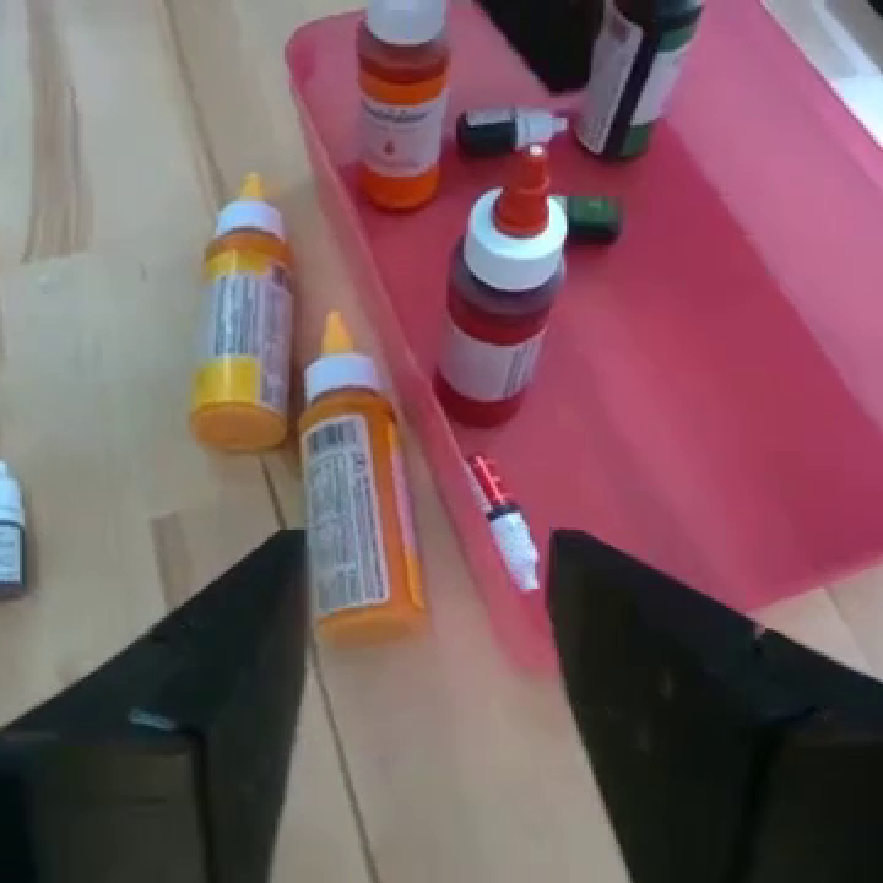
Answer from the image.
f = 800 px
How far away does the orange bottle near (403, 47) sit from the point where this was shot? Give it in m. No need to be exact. 0.28 metres
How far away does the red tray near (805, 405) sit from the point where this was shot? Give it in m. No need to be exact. 0.30 metres
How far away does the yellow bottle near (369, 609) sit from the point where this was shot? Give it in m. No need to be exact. 0.24 metres
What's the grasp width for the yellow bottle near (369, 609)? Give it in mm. 32 millimetres
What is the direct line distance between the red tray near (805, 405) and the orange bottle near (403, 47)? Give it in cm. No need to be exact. 20 centimetres
